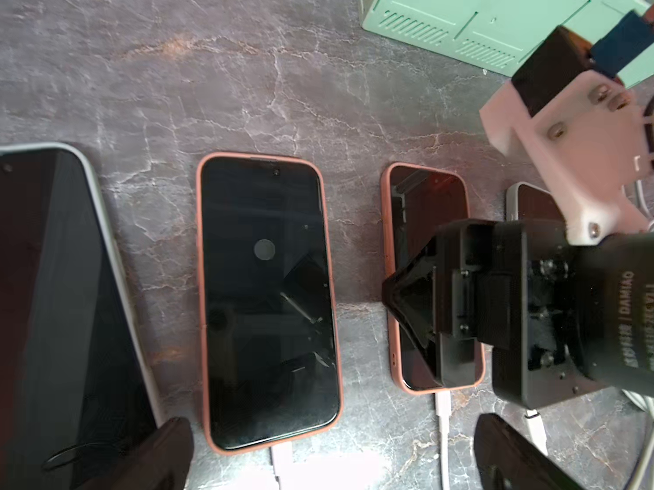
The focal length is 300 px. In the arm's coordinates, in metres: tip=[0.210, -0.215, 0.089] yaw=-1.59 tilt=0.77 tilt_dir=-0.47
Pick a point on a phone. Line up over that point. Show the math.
Phone: pixel (270, 348)
Where the gripper would land: (281, 388)
Gap right in the picture ~ -0.006 m
Gap up in the picture ~ 0.020 m
Picture right, in the arm's axes = (cos(yaw), sin(yaw)) = (cos(-1.59), sin(-1.59)) = (-0.019, -1.000)
Picture up, in the arm's axes = (-sin(yaw), cos(yaw)) = (1.000, -0.019)
Move = gap right * picture right + gap up * picture up = -0.006 * (-0.019, -1.000) + 0.020 * (1.000, -0.019) = (0.020, 0.006) m
New position = tip + move = (0.210, -0.215) + (0.020, 0.006) = (0.230, -0.209) m
Distance to move = sqrt(0.020**2 + 0.006**2) = 0.021 m
Already lined up (within 0.02 m)? 0.021 >= 0.02, so no
